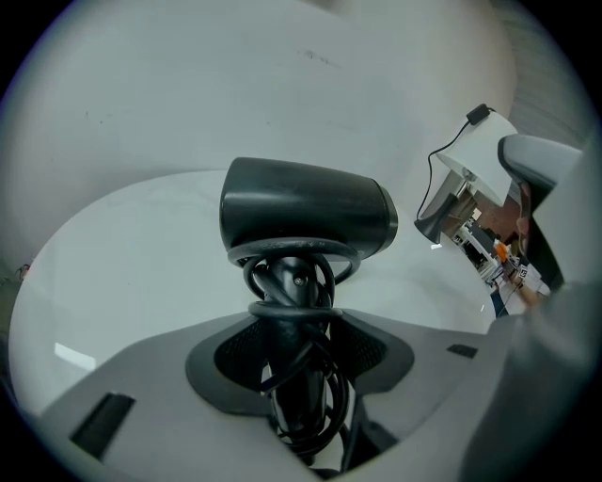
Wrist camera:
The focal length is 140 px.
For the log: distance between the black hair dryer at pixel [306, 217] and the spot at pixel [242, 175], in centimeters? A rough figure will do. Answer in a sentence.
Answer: Between the black hair dryer at pixel [306, 217] and the spot at pixel [242, 175], the distance is 5 cm.
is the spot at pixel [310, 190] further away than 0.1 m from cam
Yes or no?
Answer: no
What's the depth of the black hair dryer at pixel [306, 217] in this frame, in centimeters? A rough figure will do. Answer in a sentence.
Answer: The distance from the camera to the black hair dryer at pixel [306, 217] is 8 cm.
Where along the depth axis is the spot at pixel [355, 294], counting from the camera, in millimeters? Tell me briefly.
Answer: The depth of the spot at pixel [355, 294] is 180 mm.
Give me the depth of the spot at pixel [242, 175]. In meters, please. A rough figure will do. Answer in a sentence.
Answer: The estimated depth of the spot at pixel [242, 175] from the camera is 0.08 m.
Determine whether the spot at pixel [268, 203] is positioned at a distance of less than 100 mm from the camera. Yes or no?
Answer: yes
